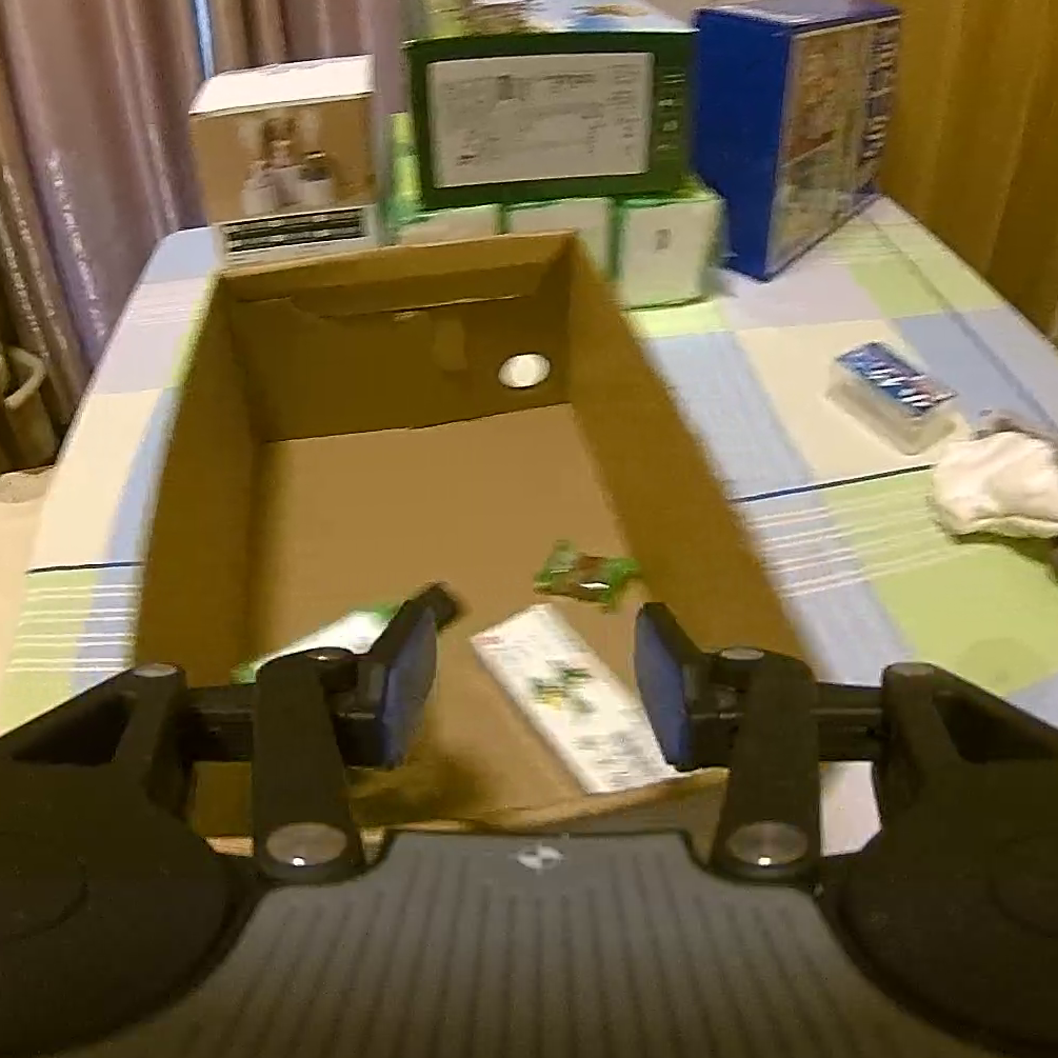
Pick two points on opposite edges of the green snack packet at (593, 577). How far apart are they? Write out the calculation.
True size ≈ 4.6 cm
Edges: (544, 565), (628, 586)
Size in the image = √((628 − 544)² + (586 − 565)²) = 87 px
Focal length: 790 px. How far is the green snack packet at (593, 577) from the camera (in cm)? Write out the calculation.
Depth = focal length × true size / size in the image = 790 × 4.6 / 87 = 41.8 cm
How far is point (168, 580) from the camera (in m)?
0.272
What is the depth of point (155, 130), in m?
1.359
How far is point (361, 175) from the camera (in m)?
0.551
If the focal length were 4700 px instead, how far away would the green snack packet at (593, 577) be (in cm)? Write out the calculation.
Depth = focal length × true size / size in the image = 4700 × 4.6 / 87 = 248.5 cm
